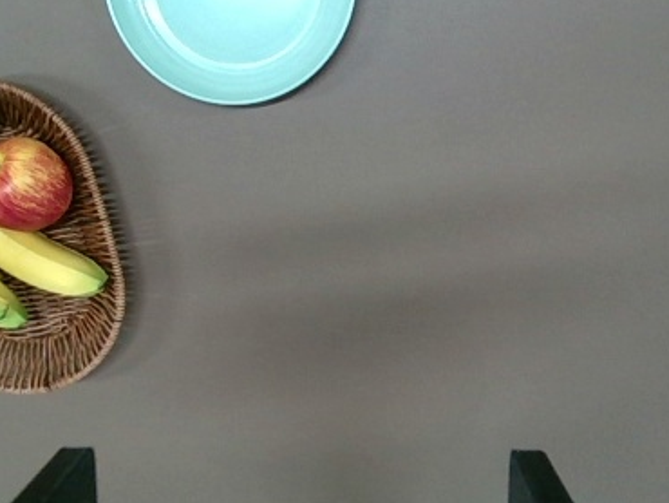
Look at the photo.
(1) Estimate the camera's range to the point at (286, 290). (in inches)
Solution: Approx. 24.5 inches
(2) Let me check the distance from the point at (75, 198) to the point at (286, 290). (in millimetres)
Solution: Approx. 196 millimetres
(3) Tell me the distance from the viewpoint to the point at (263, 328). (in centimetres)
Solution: Approx. 63.6 centimetres
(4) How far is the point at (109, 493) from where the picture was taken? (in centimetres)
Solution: Approx. 70.1 centimetres
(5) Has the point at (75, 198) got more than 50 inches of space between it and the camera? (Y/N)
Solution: N
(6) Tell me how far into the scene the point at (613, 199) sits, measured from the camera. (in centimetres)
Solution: Approx. 57.9 centimetres
